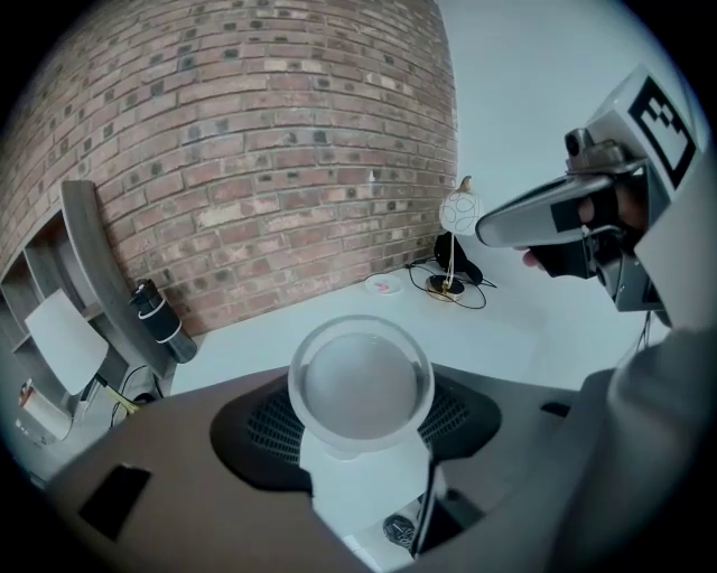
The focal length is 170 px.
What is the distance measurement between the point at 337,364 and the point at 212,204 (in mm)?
509

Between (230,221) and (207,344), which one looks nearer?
(230,221)

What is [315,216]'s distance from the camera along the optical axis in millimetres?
490

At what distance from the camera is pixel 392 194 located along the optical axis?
0.587 meters

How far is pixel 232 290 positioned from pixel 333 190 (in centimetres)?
43.8

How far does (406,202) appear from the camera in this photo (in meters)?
0.632

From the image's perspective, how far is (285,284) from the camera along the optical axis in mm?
537

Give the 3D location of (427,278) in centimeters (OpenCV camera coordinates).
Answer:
(29.6, -2.3, 69.2)

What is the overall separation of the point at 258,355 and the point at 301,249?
0.338 m

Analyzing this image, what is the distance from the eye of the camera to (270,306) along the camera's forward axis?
541 millimetres

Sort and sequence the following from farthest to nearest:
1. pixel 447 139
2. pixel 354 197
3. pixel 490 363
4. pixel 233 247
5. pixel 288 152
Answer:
1. pixel 447 139
2. pixel 354 197
3. pixel 233 247
4. pixel 288 152
5. pixel 490 363

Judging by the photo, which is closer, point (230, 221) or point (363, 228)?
point (230, 221)

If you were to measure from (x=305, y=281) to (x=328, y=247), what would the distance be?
14.2 cm

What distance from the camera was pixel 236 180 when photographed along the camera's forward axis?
339 millimetres

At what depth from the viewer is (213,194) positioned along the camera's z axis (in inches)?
12.70

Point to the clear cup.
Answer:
[361, 386]

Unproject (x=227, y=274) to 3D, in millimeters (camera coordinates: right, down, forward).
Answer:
(-382, -26, 428)

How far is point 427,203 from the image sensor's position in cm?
69.0
